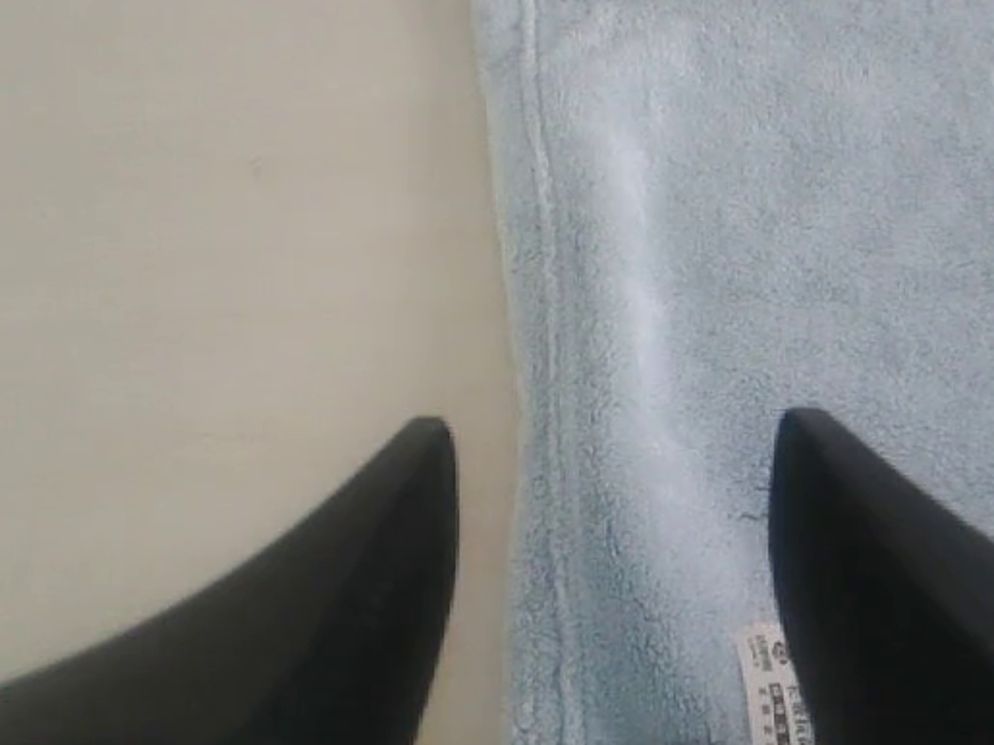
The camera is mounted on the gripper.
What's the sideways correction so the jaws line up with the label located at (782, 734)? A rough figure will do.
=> 4 centimeters to the right
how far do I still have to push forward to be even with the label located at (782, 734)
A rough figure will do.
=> roughly 9 centimeters
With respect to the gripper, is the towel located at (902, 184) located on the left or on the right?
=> right
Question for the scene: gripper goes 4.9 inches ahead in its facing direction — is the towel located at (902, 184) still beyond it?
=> yes
